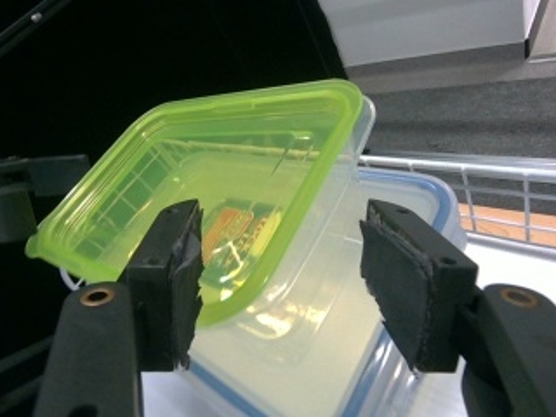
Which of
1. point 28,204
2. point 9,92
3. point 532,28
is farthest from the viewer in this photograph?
point 532,28

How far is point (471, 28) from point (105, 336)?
1.988 metres

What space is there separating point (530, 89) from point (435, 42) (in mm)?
495

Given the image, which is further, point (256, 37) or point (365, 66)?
point (365, 66)

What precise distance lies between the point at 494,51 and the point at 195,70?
4.337 ft

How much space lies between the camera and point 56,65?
0.909m

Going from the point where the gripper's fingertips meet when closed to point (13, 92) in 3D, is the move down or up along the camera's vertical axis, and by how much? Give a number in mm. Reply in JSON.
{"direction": "up", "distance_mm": 284}

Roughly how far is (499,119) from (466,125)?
10.7cm

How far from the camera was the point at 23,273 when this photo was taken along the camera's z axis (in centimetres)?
93.7

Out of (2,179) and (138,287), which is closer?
(138,287)

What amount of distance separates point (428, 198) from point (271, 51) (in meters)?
1.385

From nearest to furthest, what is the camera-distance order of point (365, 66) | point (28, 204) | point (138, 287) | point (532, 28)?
point (138, 287)
point (28, 204)
point (532, 28)
point (365, 66)

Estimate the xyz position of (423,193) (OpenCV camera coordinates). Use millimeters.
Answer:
(63, -6, 169)

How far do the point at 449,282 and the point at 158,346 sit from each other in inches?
2.25

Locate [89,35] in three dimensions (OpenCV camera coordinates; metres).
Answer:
(-0.493, -0.452, 0.948)

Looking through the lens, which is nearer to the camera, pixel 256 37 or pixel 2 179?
pixel 2 179

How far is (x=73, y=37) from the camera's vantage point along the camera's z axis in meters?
0.922

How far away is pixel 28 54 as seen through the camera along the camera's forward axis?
861 mm

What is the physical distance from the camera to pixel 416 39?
5.935ft

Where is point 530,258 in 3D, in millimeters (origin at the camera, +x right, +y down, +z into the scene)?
(125, 25, 196)

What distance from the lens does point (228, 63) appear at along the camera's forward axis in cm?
130.3

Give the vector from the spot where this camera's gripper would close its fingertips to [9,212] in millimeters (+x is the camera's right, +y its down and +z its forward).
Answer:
(-118, -5, 44)

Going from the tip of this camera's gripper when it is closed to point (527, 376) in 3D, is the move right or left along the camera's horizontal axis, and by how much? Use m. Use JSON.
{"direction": "right", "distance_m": 0.033}

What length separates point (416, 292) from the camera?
7.8 cm

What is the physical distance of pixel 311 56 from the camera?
5.107ft

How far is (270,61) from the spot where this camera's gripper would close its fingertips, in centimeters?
142.9

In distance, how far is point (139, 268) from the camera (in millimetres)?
70
